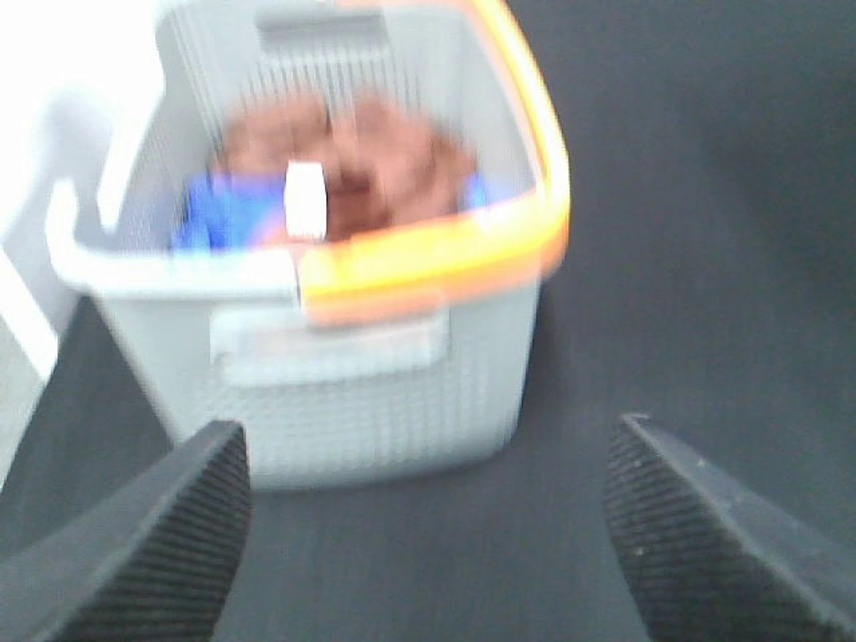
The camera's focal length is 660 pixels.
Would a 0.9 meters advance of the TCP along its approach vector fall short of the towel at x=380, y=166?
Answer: No
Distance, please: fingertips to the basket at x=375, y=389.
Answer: My estimate: 0.251 meters.
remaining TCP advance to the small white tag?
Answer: 0.361 meters from the fingertips.
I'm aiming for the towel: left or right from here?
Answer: Left!
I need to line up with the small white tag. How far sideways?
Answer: Roughly 0.080 meters left.
